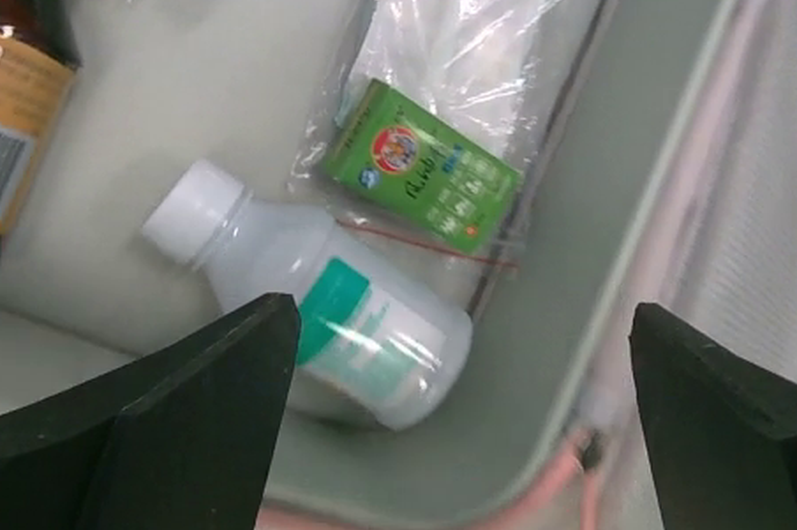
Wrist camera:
If the gripper visits the white teal-labelled bottle at pixel (314, 316) and then comes home, is the outward part of the trip rightward as seen from the wrist camera? Answer: No.
To centre the tray at pixel (623, 157), which direction would be productive to pan, right or left? Answer: Right.
